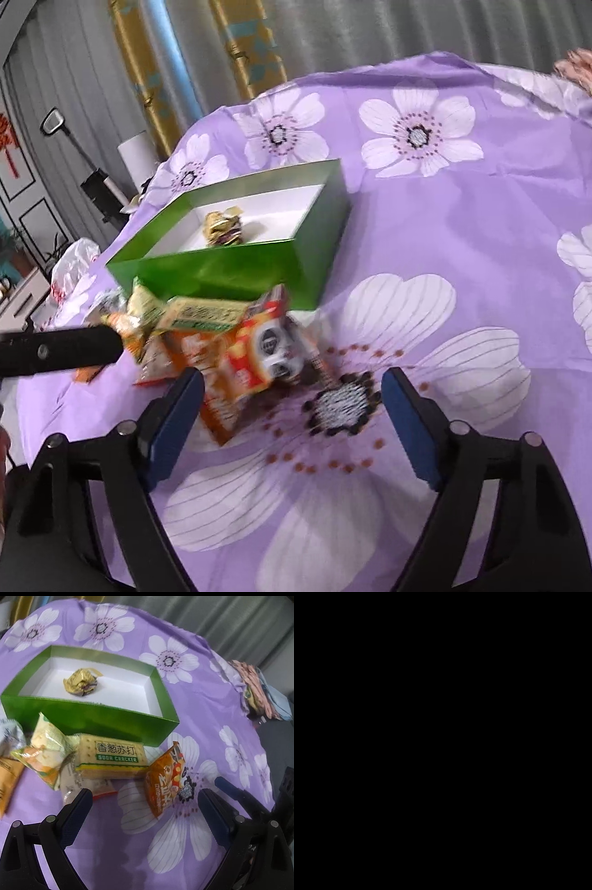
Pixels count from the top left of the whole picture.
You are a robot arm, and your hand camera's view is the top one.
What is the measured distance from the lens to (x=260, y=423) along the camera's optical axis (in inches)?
6.65

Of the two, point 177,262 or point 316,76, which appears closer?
point 177,262

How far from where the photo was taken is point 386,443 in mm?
137

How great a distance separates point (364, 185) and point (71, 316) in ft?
1.795

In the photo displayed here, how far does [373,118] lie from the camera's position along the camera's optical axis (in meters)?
0.446

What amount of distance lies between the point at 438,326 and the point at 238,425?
158mm

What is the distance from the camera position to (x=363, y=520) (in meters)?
0.106

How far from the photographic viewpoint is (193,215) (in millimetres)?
447

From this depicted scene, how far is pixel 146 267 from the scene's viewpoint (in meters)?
0.267

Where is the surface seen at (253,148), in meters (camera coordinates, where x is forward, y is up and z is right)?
(0.573, 0.338, -0.099)

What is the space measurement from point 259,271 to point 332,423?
0.419 ft

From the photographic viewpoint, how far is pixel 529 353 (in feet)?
0.461

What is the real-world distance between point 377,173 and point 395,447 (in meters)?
0.432

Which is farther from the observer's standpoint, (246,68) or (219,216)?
(246,68)

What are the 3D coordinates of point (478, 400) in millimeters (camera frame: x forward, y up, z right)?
(135, -63, 111)

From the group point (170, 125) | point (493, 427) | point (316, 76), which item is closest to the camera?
point (493, 427)

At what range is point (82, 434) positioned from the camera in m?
0.189
